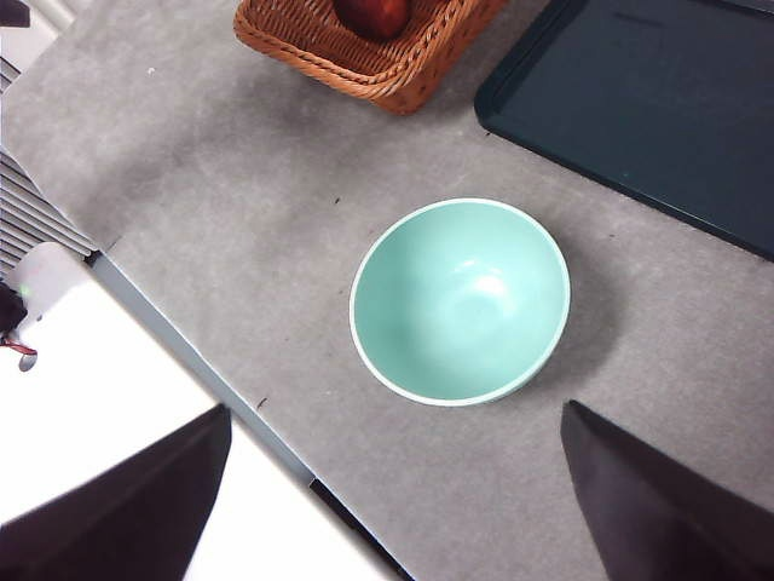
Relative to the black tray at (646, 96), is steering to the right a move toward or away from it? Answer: toward
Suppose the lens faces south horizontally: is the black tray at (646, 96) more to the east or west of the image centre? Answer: west
